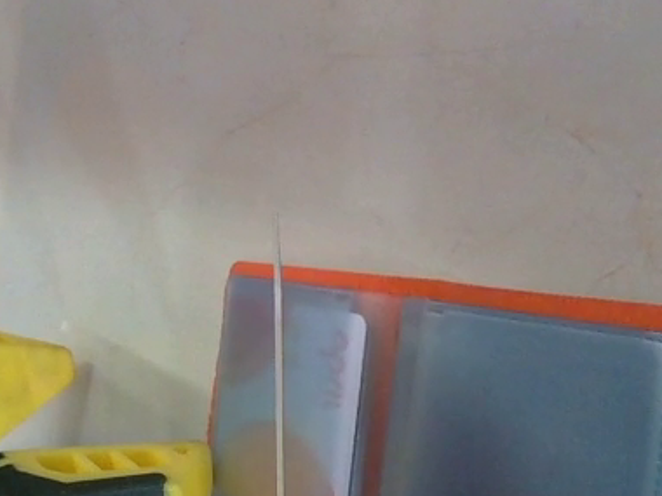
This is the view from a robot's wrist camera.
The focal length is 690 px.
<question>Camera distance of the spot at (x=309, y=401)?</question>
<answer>17.2 cm</answer>
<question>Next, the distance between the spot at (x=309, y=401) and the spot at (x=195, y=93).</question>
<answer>11.7 cm</answer>
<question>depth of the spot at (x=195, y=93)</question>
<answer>23.4 cm</answer>
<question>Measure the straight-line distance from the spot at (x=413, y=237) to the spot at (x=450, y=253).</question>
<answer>1.1 cm</answer>
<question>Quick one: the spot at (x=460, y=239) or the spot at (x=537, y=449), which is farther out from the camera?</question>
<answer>the spot at (x=460, y=239)</answer>
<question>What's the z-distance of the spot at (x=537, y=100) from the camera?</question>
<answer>14.9 cm</answer>
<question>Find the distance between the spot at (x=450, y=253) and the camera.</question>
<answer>16.0 cm</answer>
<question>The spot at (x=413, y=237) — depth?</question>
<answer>16.7 cm</answer>
